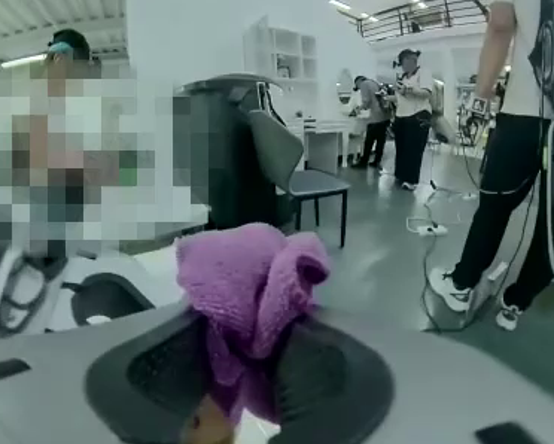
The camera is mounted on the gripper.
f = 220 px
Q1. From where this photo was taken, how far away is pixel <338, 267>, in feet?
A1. 4.1 feet.

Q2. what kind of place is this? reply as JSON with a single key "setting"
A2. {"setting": "indoor workspace or lab"}

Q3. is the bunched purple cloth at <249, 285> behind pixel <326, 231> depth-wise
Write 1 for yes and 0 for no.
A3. 0

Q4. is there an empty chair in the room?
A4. Yes, there's an empty chair in the middle of the room.

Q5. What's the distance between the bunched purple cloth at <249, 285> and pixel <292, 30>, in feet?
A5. Just about 9.5 feet.

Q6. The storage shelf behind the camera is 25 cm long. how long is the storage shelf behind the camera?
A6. 25 cm

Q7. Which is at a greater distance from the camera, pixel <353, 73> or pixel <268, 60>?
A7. Pixel <353, 73> is further away.

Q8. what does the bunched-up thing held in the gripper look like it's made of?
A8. Soft, fuzzy fabric

